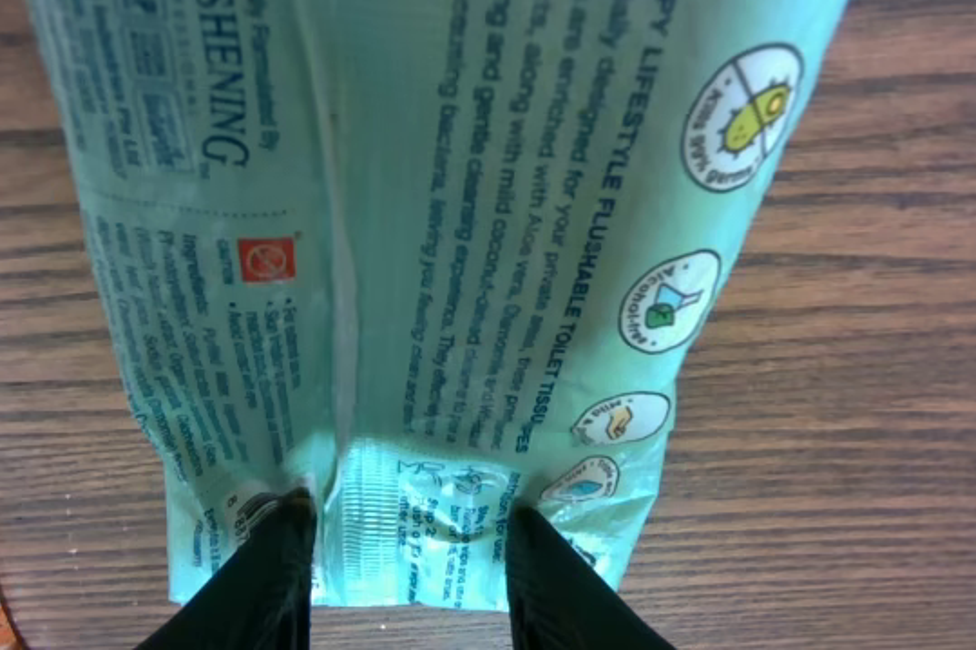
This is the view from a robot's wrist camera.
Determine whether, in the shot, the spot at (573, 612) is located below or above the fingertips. below
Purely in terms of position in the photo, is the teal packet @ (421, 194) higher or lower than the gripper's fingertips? higher
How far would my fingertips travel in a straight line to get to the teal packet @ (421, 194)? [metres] approx 0.056 m
